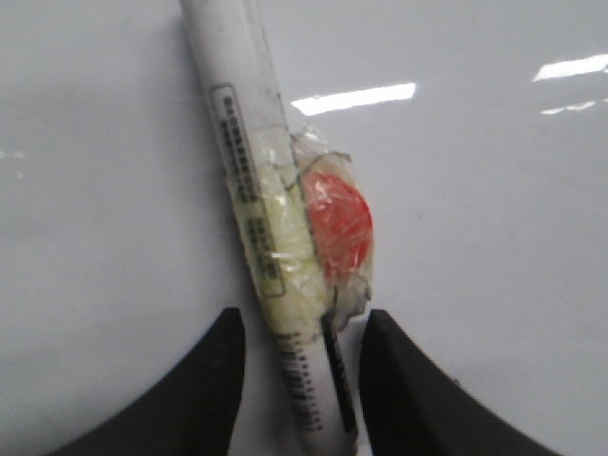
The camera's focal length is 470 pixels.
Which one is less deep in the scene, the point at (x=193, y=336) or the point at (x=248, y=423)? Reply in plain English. The point at (x=193, y=336), by the look of it.
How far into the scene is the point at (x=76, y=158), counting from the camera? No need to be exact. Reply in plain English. The camera is 11 cm from the point at (x=76, y=158).
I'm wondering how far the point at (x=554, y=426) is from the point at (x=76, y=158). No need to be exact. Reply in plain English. Looks like 15 cm.
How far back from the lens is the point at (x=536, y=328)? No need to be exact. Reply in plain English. It's 14 cm away.
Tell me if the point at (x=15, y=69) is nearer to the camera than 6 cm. No.
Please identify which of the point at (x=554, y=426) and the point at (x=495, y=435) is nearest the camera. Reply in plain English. The point at (x=495, y=435) is closer.
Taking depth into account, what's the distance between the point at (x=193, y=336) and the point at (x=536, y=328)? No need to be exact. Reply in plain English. Looks like 10 cm.
